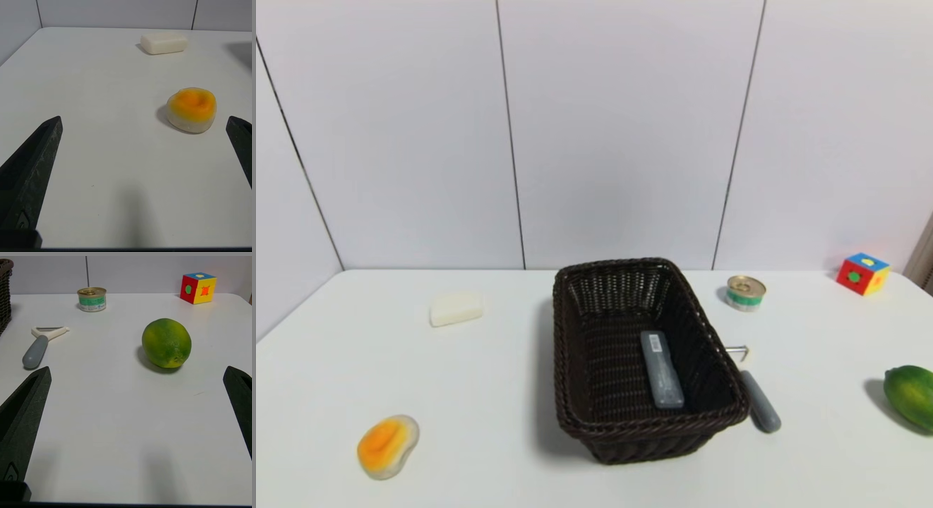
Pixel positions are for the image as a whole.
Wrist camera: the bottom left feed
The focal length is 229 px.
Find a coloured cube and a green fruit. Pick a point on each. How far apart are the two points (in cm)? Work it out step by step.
Coloured cube: at (198, 288), depth ≈ 52.4 cm
Green fruit: at (166, 343), depth ≈ 29.6 cm
Offset across the image ≈ 21.0 cm
Depth offset = 52.4 - 29.6 = 22.8 cm
Total distance = √(offset across the image² + depth offset²) = √(21.0² + 22.8²) = 31.0 cm
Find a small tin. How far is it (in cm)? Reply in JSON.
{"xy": [91, 299], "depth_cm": 49.4}
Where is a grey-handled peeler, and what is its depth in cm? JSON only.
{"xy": [36, 350], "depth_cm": 35.0}
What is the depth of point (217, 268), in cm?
58.0
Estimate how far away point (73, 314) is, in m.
0.503
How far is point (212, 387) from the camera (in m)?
0.305
